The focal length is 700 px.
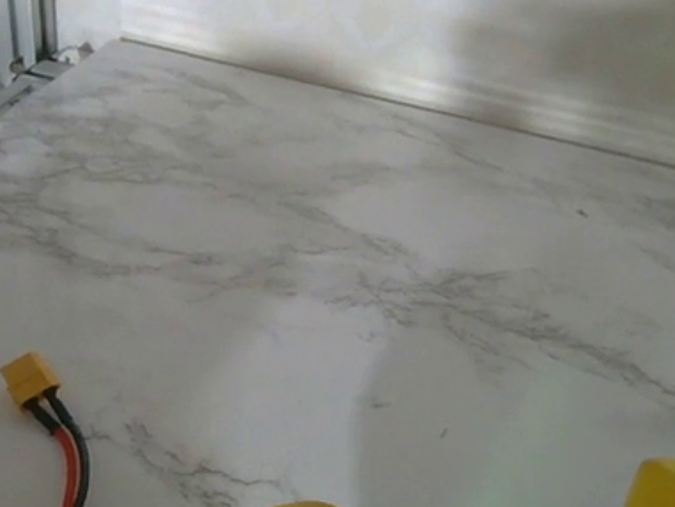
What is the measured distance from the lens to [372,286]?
0.316 m

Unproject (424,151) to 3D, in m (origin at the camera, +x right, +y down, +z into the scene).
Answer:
(0.052, -0.062, 0.435)

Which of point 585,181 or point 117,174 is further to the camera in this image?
point 585,181

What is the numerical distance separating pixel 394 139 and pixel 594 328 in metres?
0.179

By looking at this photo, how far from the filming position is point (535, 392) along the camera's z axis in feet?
0.920

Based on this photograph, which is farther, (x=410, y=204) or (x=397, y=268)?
(x=410, y=204)

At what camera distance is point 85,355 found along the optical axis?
0.251 meters

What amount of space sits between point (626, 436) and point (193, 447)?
163mm

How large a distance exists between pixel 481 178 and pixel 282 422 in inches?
9.01

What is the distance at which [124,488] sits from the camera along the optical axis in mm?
210

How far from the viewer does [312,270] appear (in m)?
0.318

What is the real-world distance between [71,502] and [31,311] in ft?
0.306

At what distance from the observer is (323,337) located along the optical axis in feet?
0.928

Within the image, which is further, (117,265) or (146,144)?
(146,144)

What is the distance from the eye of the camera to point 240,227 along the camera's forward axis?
13.20 inches

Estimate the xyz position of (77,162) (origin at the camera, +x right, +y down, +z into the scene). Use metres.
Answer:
(-0.138, -0.048, 0.357)

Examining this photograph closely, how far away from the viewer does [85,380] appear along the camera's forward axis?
24.1 cm

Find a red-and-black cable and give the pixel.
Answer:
(43, 419)
